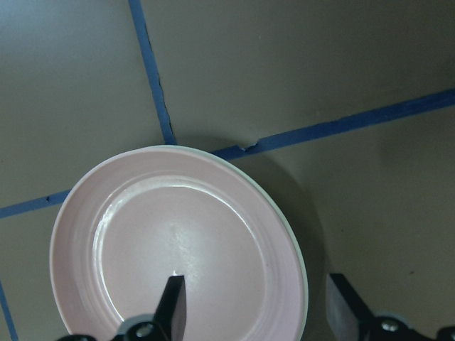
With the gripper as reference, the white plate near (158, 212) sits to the left.
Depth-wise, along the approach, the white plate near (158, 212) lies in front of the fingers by 4.4 inches.
